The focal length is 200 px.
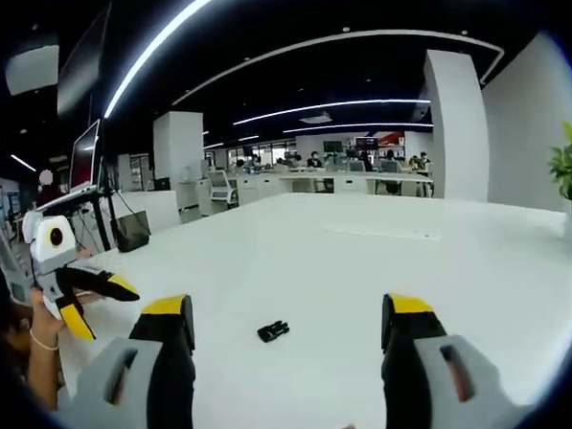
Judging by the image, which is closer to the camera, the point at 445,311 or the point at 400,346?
the point at 400,346

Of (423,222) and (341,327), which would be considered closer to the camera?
(341,327)

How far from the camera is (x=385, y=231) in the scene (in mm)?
445

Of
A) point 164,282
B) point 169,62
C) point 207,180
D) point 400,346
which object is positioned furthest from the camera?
point 207,180

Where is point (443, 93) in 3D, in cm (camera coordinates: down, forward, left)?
(-150.1, 159.4, -194.4)

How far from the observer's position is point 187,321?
8.9 centimetres

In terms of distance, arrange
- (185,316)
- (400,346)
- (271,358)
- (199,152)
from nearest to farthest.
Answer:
(400,346) → (185,316) → (271,358) → (199,152)

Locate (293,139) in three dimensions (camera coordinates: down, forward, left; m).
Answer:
(-1.884, 4.843, -0.189)

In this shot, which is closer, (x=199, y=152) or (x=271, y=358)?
(x=271, y=358)

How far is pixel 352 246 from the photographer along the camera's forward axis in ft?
1.26

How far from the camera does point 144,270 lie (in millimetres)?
310

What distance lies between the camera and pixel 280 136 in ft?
16.23

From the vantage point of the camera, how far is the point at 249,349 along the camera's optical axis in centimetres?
16.5

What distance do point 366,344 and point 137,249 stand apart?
51.8 centimetres

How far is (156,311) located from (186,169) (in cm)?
493.4

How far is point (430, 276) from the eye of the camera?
0.24m

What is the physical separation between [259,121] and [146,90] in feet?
9.91

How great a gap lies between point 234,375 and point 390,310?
0.468 feet

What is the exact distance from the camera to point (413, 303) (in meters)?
0.09

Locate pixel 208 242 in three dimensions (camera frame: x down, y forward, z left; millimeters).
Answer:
(66, 447, 181)

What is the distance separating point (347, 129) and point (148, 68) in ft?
15.58

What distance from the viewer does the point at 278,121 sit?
193.43 inches

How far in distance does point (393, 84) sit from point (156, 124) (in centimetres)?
571.5
